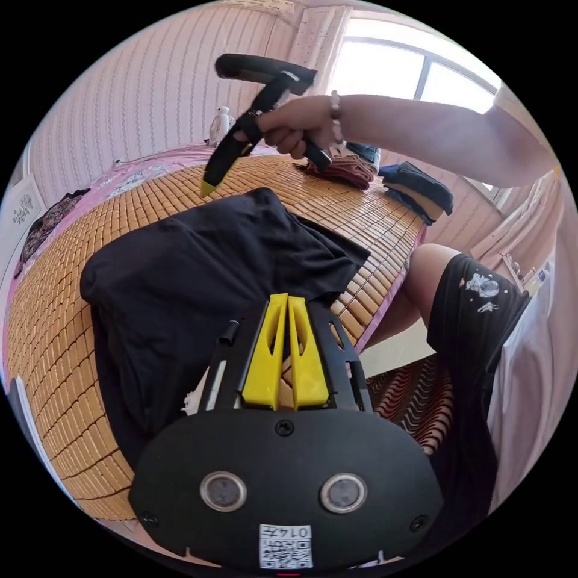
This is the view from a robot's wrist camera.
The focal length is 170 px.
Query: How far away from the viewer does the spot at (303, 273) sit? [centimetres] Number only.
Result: 19.2
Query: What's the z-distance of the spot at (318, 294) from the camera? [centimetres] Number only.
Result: 18.2
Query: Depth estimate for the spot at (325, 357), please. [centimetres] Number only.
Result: 7.5
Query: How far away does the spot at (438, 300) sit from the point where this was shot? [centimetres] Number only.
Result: 22.4
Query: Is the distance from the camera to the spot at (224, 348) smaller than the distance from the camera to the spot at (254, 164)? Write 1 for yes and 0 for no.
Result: 1
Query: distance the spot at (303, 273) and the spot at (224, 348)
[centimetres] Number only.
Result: 13.4
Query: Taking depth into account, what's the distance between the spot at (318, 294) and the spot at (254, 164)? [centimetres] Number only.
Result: 58.5
